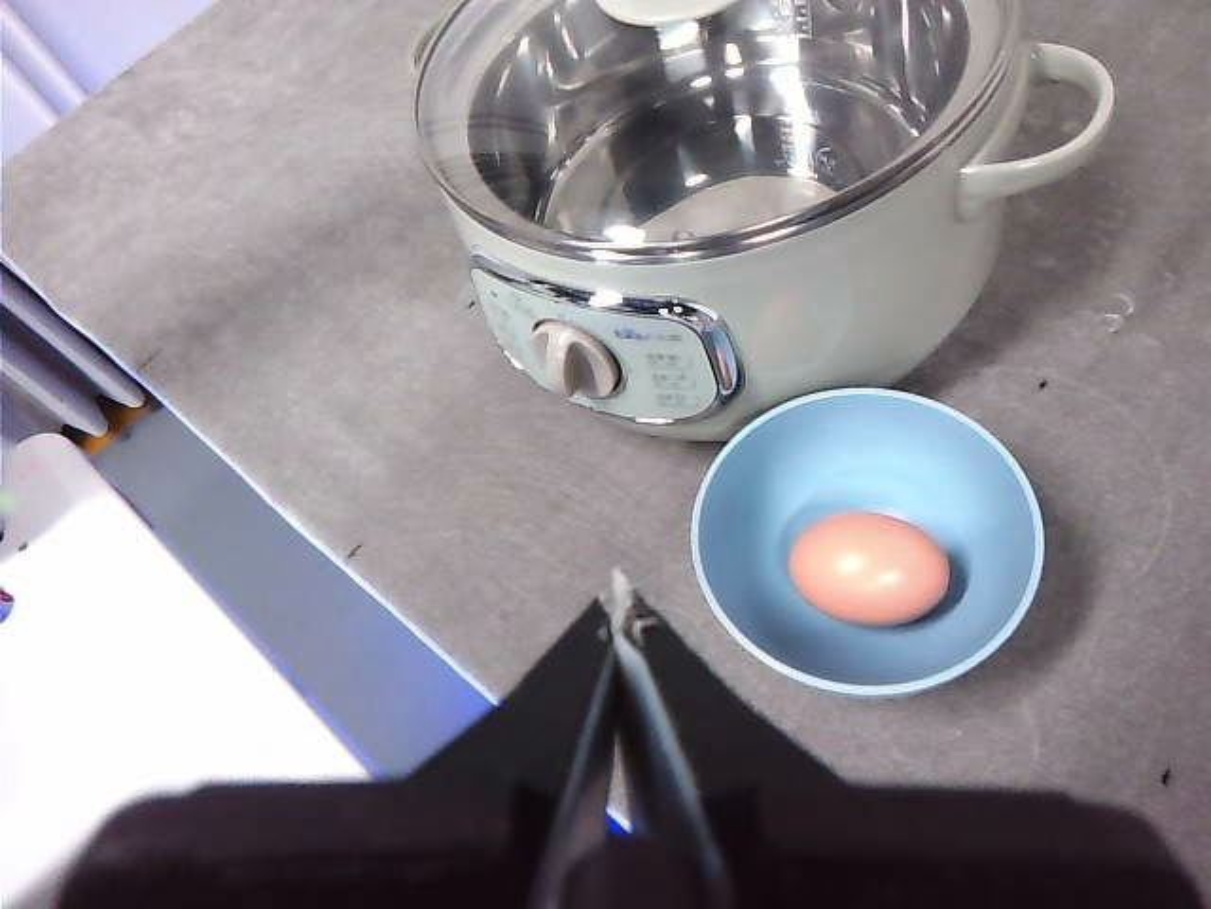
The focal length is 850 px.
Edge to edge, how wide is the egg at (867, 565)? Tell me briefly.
Something like 5.8 centimetres.
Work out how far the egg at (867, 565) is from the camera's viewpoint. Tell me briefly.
Around 32.0 centimetres.
